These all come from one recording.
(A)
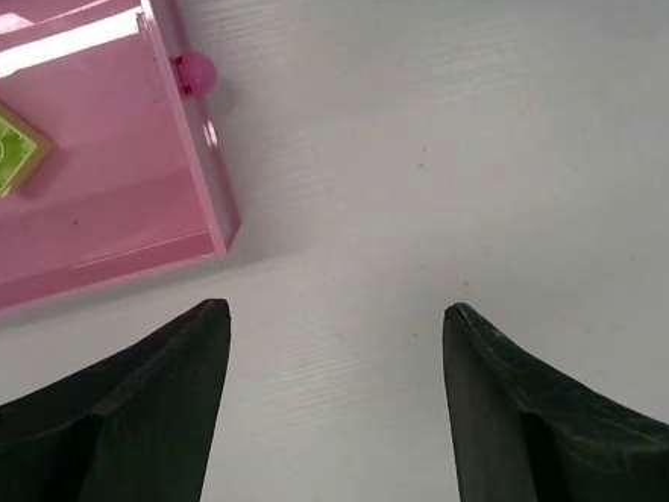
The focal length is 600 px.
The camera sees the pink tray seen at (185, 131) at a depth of 222 millimeters.
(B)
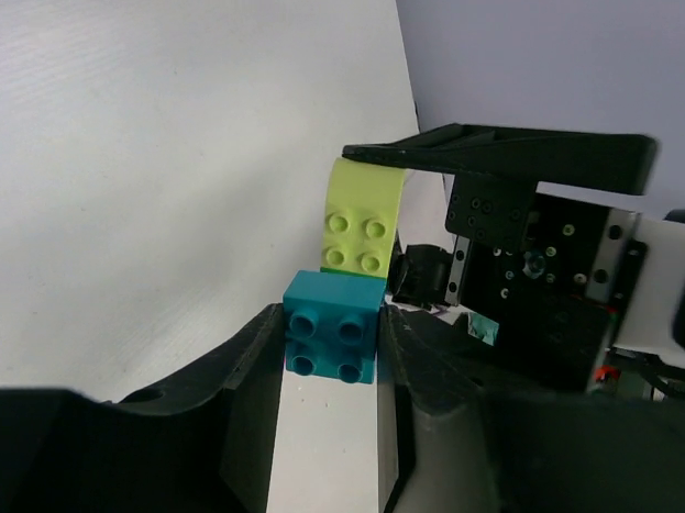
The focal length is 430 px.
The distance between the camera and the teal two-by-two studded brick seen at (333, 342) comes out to 137 millimeters.
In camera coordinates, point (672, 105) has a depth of 562 millimeters.
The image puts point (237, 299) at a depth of 446 millimeters.
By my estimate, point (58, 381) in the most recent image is 313 millimeters from the camera.
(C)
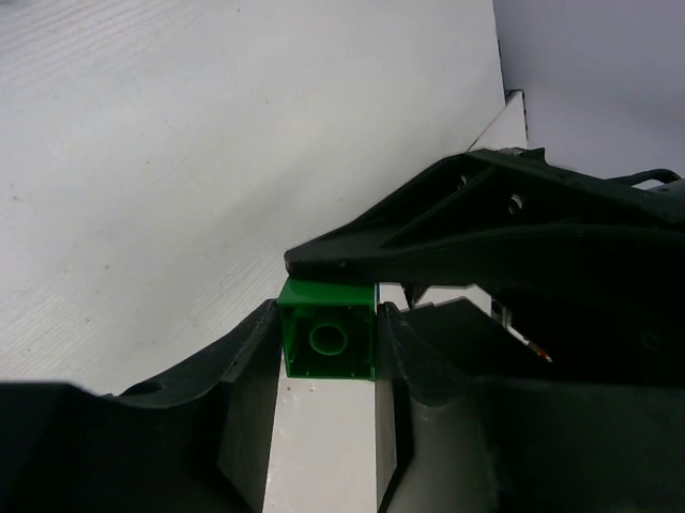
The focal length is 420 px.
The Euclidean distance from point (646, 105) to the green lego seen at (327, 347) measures 670 millimeters.
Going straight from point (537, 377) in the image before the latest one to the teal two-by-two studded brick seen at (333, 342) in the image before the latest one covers 117 millimeters.
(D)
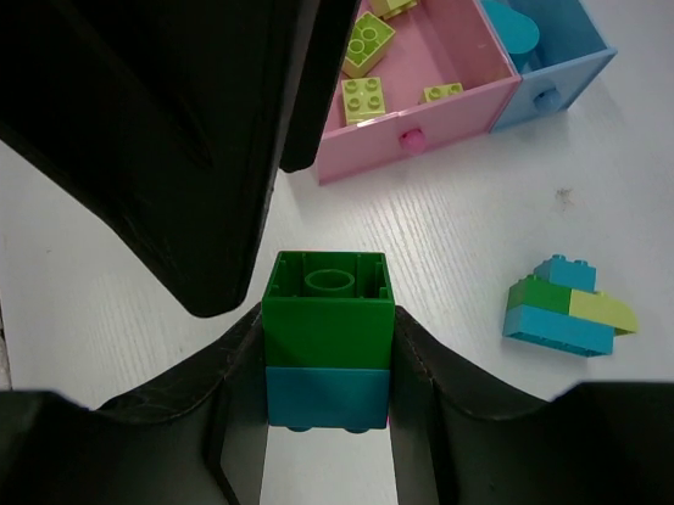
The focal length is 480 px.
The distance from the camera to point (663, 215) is 378 millimeters.
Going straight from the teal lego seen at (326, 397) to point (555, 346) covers 266 millimeters.
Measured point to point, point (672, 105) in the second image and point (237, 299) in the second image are 606 millimeters apart.
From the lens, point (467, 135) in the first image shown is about 302 millimeters away.
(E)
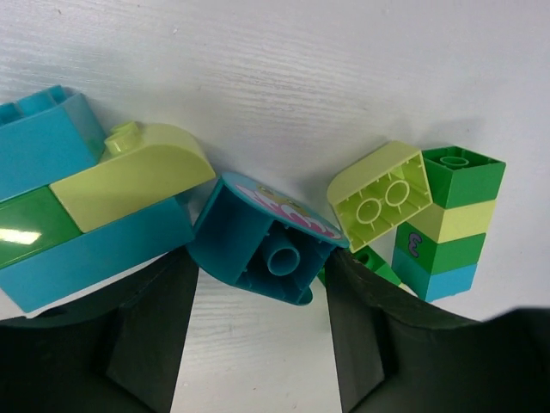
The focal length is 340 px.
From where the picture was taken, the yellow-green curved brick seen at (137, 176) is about 106 millimeters away.
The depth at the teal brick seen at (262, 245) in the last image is 126 millimeters.
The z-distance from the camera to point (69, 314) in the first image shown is 307 millimeters.
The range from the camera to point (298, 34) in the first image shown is 288 millimeters.
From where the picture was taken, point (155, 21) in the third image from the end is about 276 millimeters away.
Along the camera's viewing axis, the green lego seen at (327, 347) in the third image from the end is 138 millimeters out.
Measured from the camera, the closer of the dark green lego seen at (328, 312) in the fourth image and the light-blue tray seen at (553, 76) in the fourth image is the dark green lego.
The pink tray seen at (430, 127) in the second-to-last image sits 348 millimeters from the camera.
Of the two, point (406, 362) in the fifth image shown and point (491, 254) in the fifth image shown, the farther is point (491, 254) in the fifth image shown.
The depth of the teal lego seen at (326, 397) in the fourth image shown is 123 millimeters.
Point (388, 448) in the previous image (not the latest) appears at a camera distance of 329 millimeters.
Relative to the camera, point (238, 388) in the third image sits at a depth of 87 millimeters.
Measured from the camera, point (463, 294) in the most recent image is 243 millimeters away.
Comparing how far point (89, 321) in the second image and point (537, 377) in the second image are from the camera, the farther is point (89, 321) in the second image.
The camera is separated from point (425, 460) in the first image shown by 336 millimeters.
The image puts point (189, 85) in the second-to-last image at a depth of 72 millimeters.
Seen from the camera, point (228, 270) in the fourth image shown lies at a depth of 93 millimeters.
